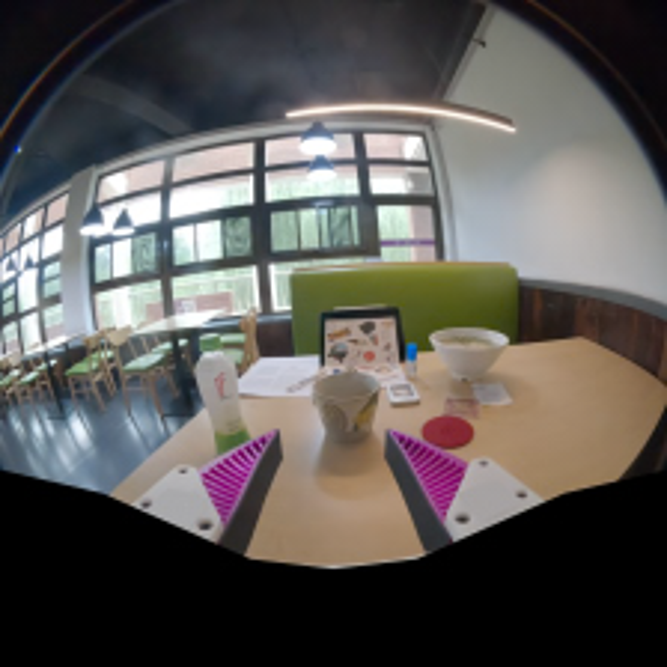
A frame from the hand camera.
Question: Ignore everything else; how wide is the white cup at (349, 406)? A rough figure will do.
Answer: Close to 9 cm.

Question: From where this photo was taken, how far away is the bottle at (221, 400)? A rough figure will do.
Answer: Close to 32 cm.

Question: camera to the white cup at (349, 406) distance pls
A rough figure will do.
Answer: It's 36 cm away.

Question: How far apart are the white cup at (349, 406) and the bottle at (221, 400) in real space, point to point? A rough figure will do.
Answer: It's about 18 cm.

